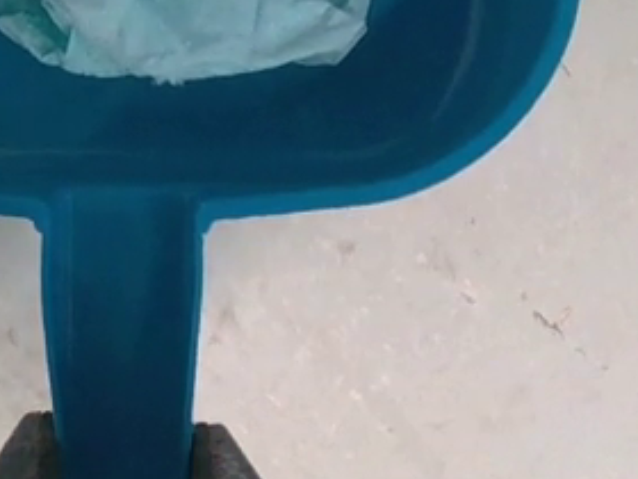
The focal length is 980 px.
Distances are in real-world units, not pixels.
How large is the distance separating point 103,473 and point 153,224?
1.37 inches

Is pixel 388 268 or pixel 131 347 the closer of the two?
pixel 131 347

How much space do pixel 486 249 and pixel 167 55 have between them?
8.3cm

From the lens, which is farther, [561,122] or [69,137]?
[561,122]

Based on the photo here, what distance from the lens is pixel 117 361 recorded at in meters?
0.129

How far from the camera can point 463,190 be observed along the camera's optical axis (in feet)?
0.604

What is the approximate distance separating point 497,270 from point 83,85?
0.086 meters

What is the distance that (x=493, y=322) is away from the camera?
193 mm

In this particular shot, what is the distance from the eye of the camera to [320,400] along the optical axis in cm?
19.3

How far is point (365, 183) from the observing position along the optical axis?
129 millimetres

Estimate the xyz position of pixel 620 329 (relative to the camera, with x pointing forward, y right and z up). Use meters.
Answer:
(0.196, 0.056, -0.018)

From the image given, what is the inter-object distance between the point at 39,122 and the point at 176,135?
0.020 metres

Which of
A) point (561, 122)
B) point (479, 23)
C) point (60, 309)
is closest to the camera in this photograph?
point (60, 309)

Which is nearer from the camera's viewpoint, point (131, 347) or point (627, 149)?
point (131, 347)

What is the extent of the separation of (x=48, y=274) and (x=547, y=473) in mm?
120

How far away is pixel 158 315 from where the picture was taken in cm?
12.9

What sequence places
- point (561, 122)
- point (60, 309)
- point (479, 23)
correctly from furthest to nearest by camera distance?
point (561, 122) > point (479, 23) > point (60, 309)

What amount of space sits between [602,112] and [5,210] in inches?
4.27

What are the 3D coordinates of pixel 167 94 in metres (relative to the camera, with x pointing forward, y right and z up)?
(0.147, -0.023, 0.022)

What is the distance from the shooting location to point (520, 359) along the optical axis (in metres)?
0.196

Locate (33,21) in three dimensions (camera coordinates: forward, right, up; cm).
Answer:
(13.0, -3.9, 2.9)

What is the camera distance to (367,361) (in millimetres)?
192

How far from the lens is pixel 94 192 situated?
0.417 feet
